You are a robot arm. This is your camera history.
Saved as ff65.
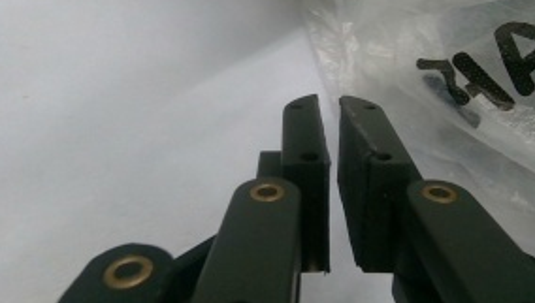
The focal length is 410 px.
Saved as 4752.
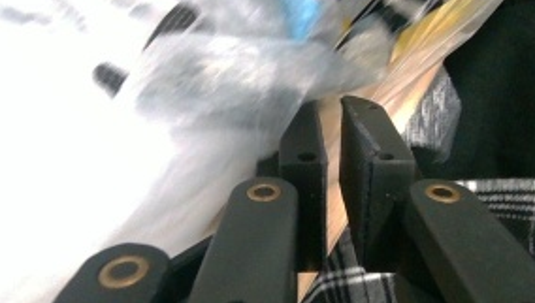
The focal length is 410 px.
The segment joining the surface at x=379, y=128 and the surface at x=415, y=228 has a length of 2.8 cm.
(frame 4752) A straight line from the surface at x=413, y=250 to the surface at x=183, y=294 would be 4.2 cm long.
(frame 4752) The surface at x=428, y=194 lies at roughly 7.4 cm from the camera.
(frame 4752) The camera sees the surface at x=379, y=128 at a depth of 9.2 cm.
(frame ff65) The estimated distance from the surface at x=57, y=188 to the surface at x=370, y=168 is 11.9 cm.
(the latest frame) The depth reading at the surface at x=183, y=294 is 6.9 cm.
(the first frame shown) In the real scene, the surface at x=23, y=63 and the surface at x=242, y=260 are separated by 15.7 cm, point to point.
